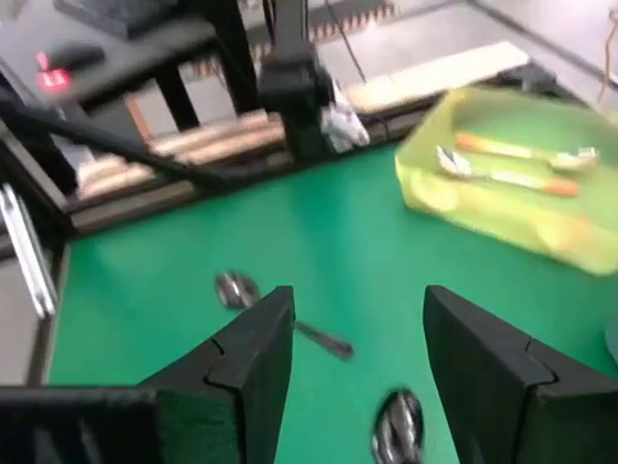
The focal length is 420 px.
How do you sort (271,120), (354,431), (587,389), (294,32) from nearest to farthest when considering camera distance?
(587,389) → (354,431) → (294,32) → (271,120)

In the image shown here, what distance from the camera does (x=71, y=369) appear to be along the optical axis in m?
0.440

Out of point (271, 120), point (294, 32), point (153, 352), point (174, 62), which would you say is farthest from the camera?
point (174, 62)

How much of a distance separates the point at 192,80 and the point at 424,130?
2.445m

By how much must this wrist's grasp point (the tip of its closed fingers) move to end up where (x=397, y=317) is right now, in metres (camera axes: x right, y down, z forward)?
(0.077, 0.067, 0.312)

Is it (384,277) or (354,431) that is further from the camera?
(384,277)

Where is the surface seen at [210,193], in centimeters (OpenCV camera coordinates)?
(-13.6, -5.2, 57.9)

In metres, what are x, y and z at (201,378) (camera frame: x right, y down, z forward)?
(-0.015, 0.021, 0.059)

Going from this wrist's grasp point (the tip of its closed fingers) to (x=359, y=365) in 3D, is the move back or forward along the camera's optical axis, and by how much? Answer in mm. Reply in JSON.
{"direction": "forward", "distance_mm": 285}

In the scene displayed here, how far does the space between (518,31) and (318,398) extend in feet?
8.964

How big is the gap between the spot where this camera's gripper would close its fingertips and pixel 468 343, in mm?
35

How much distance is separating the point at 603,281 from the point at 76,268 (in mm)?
607

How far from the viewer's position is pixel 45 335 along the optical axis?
1.558ft

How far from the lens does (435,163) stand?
0.543 metres

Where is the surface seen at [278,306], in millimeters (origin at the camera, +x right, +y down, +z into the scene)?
(-6, 16, 89)

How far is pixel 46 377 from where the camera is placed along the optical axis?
0.439 m

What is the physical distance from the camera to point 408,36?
2596 millimetres

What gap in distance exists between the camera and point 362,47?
2.602m

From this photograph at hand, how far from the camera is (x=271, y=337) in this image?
75 millimetres

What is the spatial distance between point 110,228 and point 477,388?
1.921ft

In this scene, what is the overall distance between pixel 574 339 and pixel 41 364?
541 millimetres

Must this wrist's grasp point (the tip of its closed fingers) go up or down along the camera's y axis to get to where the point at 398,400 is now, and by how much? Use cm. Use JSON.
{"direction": "down", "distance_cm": 11.7}

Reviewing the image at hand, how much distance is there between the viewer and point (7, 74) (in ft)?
2.790

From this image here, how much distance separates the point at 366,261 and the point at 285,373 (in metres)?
0.388

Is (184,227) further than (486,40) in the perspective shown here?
No

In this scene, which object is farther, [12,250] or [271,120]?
[271,120]

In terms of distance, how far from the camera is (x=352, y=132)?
584 millimetres
